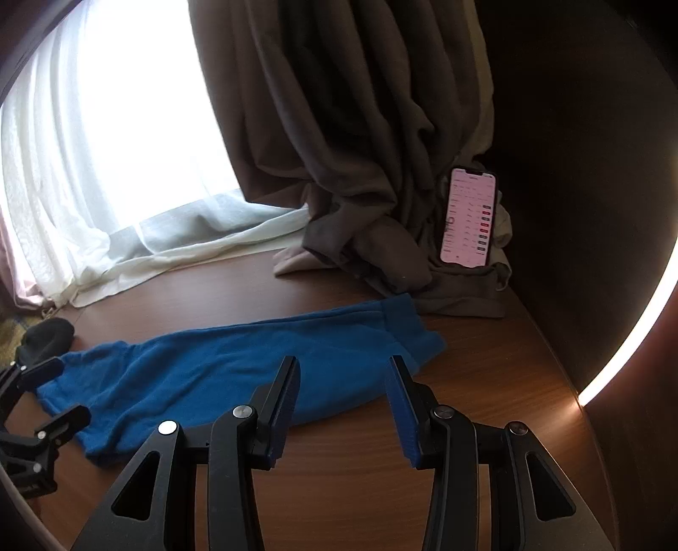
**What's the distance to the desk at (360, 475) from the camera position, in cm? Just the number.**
18.4

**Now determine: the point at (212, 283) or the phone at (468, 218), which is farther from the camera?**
point at (212, 283)

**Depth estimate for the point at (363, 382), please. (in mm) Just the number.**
243

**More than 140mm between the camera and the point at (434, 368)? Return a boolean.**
True

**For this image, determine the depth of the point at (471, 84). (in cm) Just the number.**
18.5

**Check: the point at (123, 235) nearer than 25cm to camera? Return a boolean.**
False

